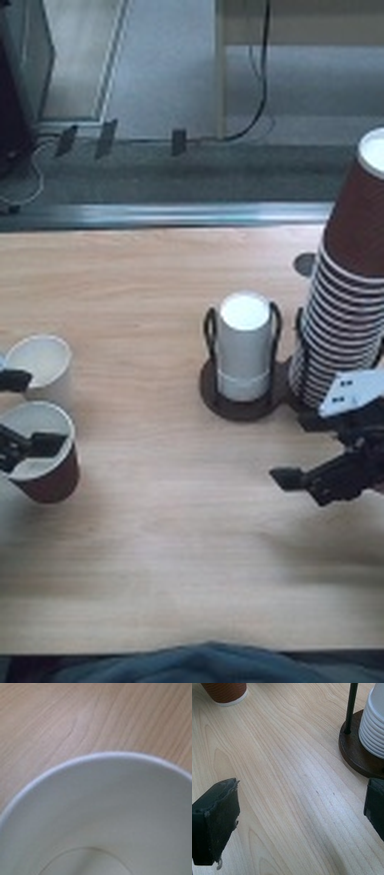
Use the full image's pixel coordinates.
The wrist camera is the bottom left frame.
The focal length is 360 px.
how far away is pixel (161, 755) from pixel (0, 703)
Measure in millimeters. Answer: 118 mm
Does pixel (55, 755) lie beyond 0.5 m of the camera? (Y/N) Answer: N
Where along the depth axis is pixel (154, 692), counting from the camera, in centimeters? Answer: 27.0 cm
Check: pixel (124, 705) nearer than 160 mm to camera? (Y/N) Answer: N
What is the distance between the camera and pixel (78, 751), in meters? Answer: 0.244 m
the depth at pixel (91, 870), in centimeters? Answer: 21.0 cm
